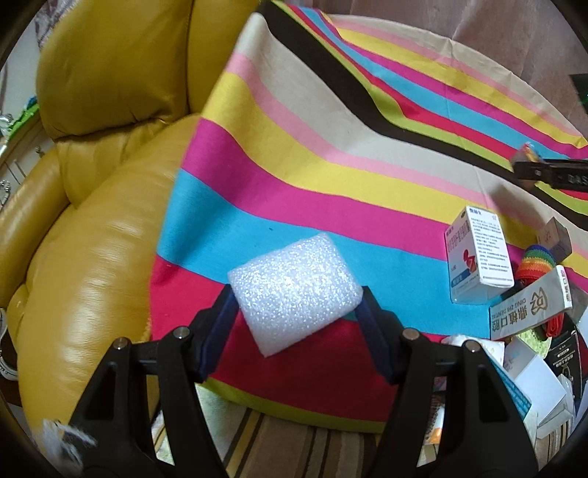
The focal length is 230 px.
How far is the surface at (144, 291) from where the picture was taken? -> About 14.1 centimeters
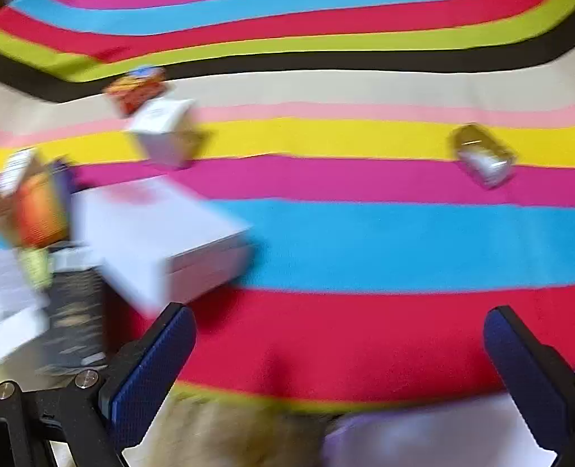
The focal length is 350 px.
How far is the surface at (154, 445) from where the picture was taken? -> About 14.6 centimeters
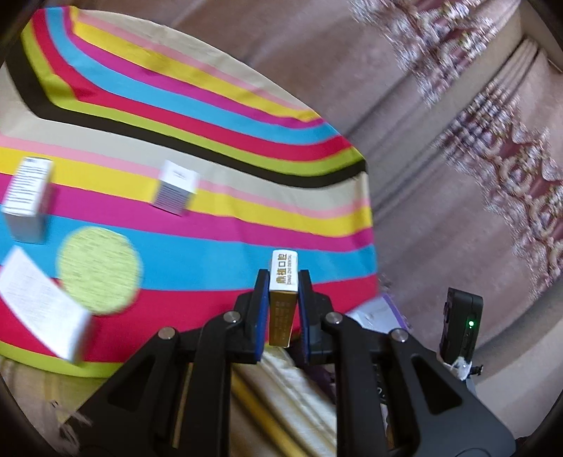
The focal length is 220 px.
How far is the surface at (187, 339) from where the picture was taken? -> About 6.8 centimeters
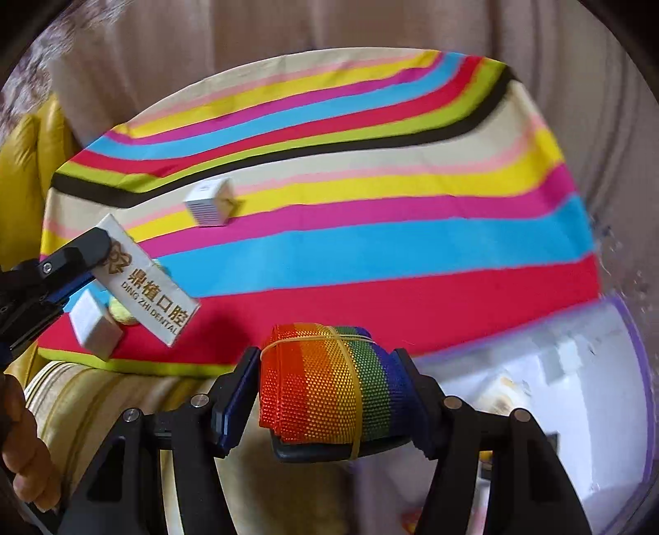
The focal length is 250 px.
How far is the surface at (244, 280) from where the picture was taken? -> About 21.5 centimeters
